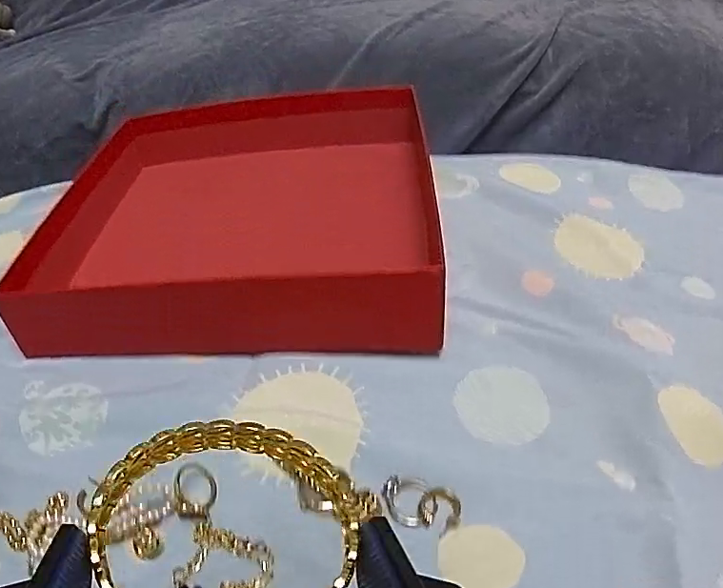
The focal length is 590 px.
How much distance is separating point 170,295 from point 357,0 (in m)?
0.784

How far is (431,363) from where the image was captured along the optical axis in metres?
0.286

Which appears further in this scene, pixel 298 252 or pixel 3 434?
pixel 298 252

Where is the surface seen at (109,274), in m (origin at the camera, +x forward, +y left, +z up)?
(0.359, 0.163, 0.015)

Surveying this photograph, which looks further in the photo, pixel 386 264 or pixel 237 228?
pixel 237 228

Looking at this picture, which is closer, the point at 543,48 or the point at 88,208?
the point at 88,208

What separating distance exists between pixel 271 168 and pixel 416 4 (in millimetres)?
561

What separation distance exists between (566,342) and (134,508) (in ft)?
0.734

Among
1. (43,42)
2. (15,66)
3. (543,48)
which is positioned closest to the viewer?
(543,48)

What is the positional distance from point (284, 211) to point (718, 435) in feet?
0.991

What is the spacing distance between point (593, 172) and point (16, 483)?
440mm

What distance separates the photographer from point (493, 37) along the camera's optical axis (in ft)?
2.605

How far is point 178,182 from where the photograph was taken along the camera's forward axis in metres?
0.448

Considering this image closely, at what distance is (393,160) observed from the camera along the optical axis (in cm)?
44.1

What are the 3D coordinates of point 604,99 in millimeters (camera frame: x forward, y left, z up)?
(798, -376, 295)

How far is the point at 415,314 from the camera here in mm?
271

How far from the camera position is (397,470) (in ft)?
0.782

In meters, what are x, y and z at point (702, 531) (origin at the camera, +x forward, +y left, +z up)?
(0.205, -0.152, -0.090)

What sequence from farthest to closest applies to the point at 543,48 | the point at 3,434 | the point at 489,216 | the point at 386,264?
the point at 543,48 → the point at 489,216 → the point at 386,264 → the point at 3,434

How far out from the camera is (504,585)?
0.643 feet

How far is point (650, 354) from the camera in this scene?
28.2cm

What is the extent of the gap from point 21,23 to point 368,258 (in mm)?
1305

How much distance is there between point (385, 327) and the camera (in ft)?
0.906
